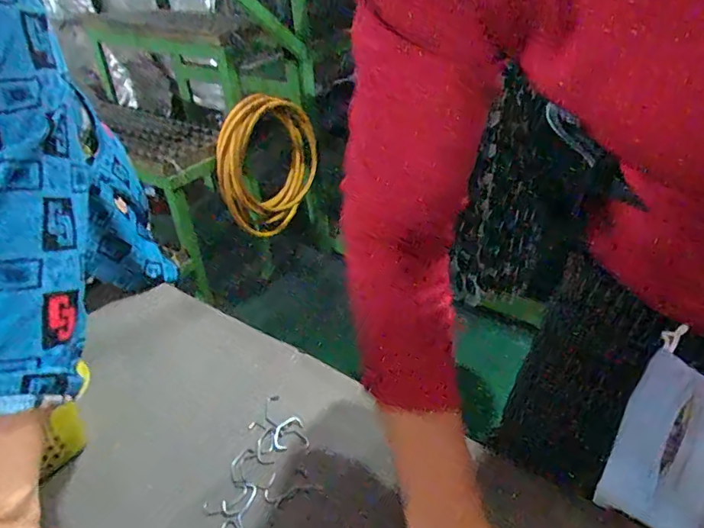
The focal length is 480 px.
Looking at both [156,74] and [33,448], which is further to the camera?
[156,74]

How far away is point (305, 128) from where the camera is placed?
5.029ft

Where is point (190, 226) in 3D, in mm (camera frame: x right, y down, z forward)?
(-448, -103, 1337)

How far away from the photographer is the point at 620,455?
32.1 cm

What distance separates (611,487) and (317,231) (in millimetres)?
1419

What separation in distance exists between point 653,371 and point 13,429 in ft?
1.41

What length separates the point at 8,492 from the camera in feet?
0.98

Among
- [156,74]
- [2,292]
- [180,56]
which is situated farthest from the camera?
[156,74]

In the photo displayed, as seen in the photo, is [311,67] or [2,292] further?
[311,67]

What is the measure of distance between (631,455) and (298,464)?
0.26m

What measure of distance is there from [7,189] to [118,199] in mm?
316

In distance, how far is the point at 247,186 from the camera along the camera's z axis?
1.41 m

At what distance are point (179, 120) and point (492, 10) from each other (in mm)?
1466

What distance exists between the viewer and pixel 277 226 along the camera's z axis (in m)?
1.56

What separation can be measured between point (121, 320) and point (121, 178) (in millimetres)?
180

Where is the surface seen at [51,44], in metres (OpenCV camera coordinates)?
(-0.210, -0.153, 0.336)

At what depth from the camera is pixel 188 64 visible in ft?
6.73

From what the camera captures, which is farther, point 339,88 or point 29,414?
point 339,88

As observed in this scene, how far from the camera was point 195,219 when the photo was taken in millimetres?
1342

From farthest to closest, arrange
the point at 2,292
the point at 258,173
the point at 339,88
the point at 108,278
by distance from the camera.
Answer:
the point at 339,88 > the point at 258,173 > the point at 108,278 > the point at 2,292

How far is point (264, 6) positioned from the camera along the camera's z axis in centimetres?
128.0

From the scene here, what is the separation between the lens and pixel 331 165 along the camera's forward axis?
1.65 m

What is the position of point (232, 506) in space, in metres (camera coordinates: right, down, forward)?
(-0.097, 0.198, 0.393)
